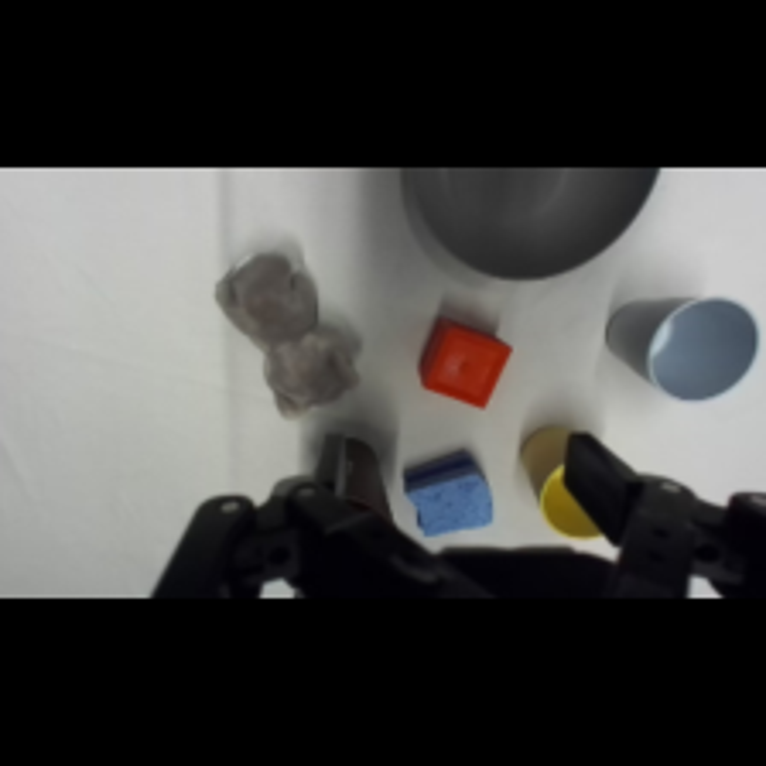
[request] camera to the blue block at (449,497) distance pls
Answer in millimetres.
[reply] The depth is 381 millimetres.
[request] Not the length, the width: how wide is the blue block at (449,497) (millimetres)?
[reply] Probably around 66 millimetres.
